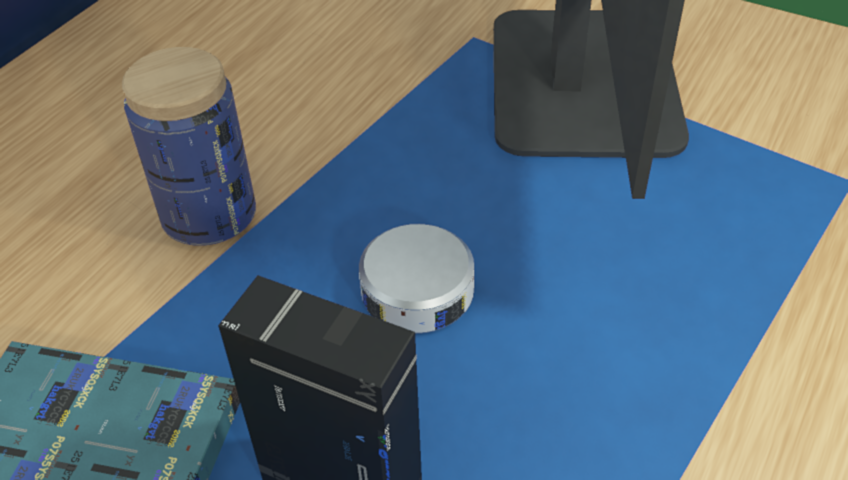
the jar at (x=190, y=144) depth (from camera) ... 27 in.
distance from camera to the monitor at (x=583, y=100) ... 34 in.
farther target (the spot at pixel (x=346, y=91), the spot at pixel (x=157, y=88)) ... The spot at pixel (x=346, y=91).
